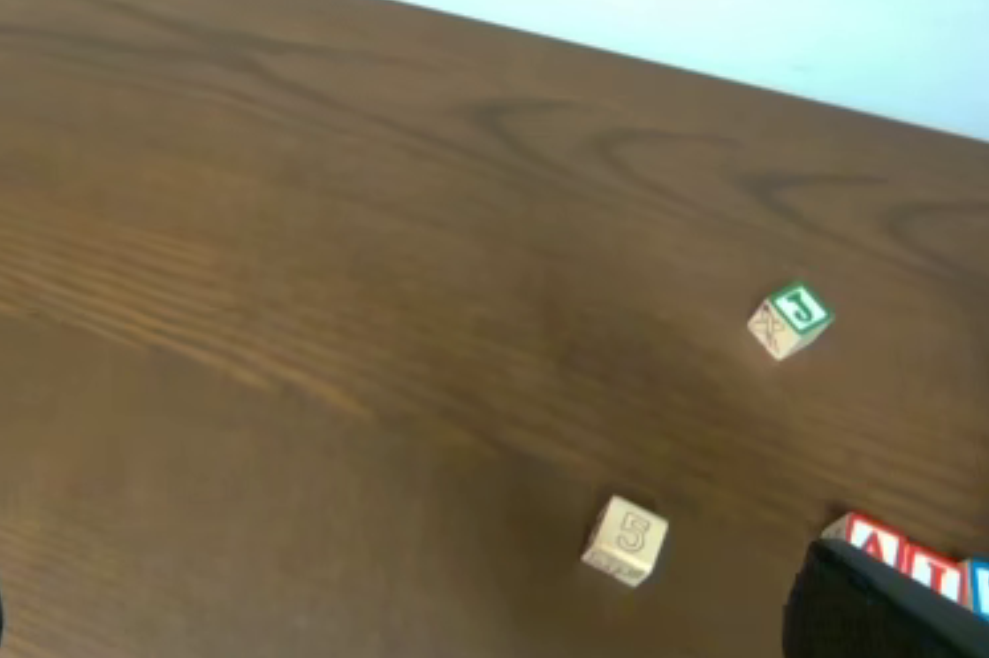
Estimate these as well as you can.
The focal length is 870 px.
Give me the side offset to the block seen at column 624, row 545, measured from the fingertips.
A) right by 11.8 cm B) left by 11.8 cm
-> A
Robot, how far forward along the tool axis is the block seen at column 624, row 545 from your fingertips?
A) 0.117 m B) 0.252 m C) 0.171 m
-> B
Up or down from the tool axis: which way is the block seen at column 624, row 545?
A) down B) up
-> A
